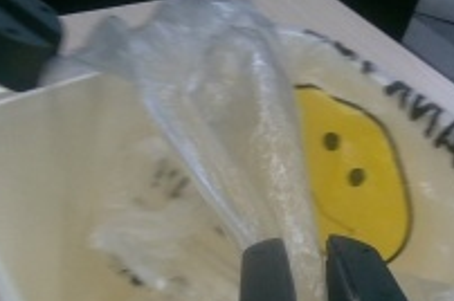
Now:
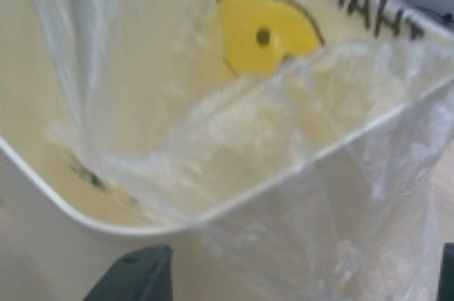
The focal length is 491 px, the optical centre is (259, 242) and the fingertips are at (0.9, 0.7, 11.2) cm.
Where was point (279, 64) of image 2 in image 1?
[347, 176]
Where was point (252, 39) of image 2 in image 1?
[319, 139]
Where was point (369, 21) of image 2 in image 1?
out of view
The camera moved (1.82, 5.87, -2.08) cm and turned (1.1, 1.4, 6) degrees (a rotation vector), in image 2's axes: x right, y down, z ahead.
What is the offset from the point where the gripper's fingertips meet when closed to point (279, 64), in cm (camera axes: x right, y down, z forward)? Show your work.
Match in image 1: (347, 176)
Lens distortion: small
Corrected for the turn = (347, 176) rotated by (-1.1, -1.4, -6) degrees = (328, 178)
Parallax in y = 178 - 64 = 114 px
Pixels from centre = 178 - 242 = -64 px
Depth = (focal length * move down - pixels from centre * move ahead) / parallax = (491 * 5.87 - (-64) * (-2.08)) / 114 = (2882.17 - 133.12) / 114 = 2749.05 / 114 = 24.1 cm
Right of the camera = (x - centre x) * depth / focal length = (279 - 259) * 24.1 / 491 = 1.0 cm
Down from the camera = (y - centre y) * depth / focal length = (64 - 242) * 24.1 / 491 = -8.7 cm
From the fingertips = (right, down, depth) - fingertips = (1.0, -8.7, 24.1) - (0.9, 0.7, 11.2) = (0.1, -9.4, 12.9) cm
Is that point where the fingertips would close? no
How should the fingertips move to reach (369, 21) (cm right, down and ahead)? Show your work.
Match in image 1: out of view, so can't triangulate
Depth by eye ≈ 19.8 cm
Right of the camera = (x - centre x) * depth / focal length = (369 - 259) * 19.8 / 491 = 4.4 cm
Down from the camera = (y - centre y) * depth / focal length = (21 - 242) * 19.8 / 491 = -8.9 cm
From the fingertips = (right, down, depth) - fingertips = (4.4, -8.9, 19.8) - (0.9, 0.7, 11.2) = (3.5, -9.6, 8.6) cm
Is that point where the fingertips would close? no
